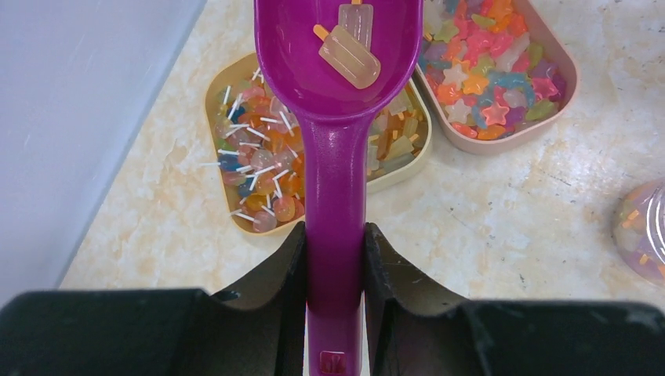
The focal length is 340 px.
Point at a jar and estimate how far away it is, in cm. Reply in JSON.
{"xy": [638, 223], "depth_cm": 23.5}
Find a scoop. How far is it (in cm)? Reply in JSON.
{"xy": [336, 109], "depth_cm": 11.3}
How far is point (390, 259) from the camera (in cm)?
10.4
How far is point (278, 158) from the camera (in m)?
0.321
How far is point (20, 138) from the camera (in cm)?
37.3
